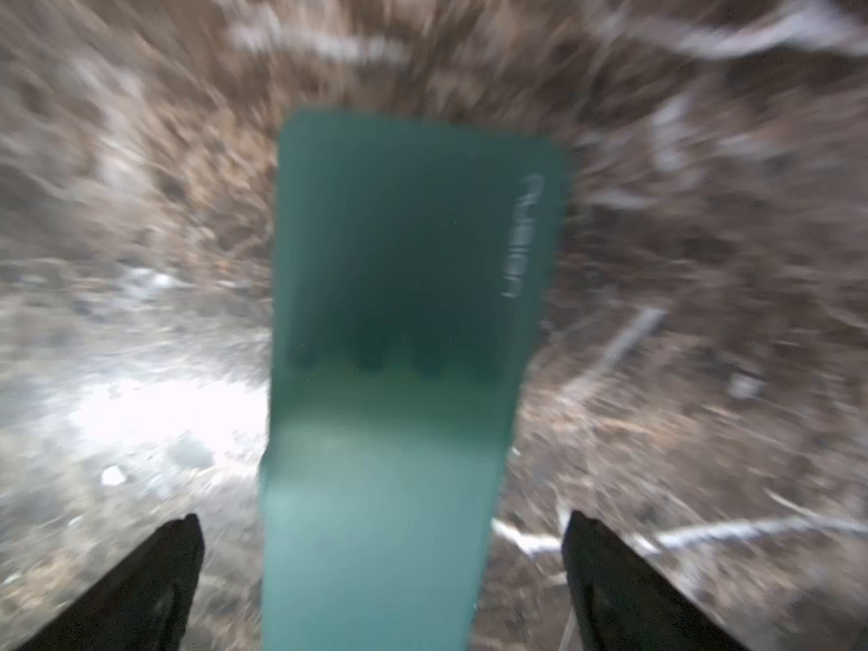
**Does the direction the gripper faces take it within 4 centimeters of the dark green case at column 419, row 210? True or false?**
false

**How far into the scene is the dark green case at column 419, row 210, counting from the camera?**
9.7 centimeters

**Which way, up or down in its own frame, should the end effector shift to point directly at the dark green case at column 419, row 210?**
up

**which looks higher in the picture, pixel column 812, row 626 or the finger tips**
the finger tips

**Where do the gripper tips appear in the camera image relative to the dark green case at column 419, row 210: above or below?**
below

